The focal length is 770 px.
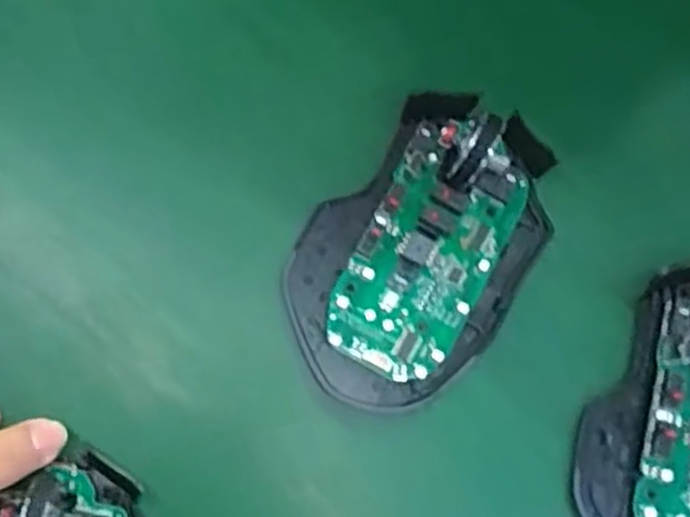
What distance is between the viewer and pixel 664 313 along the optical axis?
28.7cm

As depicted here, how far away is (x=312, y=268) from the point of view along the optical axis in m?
0.28

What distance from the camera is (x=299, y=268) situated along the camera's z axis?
0.907 feet

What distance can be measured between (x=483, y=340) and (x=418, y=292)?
1.09 inches

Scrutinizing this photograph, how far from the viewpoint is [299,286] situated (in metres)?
0.28

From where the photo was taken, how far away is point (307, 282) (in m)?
0.28

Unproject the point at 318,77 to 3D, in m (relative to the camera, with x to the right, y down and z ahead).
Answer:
(-0.022, -0.131, 0.557)

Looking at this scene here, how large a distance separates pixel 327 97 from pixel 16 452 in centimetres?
39.6

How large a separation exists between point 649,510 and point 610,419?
0.03m

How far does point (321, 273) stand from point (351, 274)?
0.039ft

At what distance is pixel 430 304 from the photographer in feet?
0.91

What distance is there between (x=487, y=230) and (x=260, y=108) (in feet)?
1.14

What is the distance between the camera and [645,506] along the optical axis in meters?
0.27

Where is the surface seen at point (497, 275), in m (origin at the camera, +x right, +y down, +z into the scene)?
(0.053, 0.006, 0.284)

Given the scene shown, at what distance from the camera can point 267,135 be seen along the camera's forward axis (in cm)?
59.5

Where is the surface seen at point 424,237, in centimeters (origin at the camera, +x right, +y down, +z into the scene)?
(2.7, -0.7, 27.9)

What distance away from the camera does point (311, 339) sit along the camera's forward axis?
0.27 meters

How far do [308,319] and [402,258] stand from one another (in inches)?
1.56
